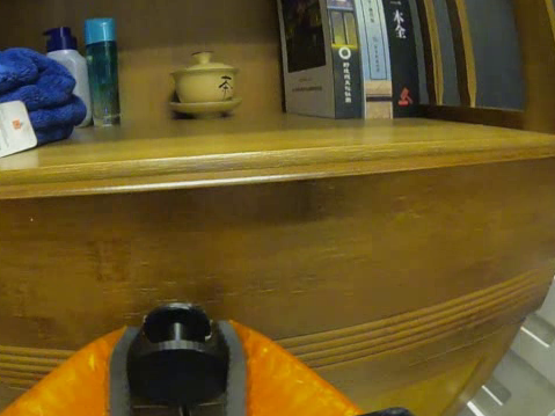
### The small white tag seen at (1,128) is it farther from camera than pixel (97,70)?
nope

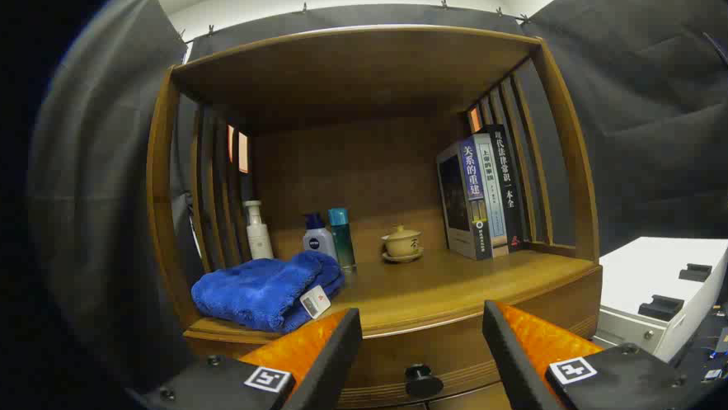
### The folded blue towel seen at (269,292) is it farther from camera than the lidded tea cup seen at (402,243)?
nope

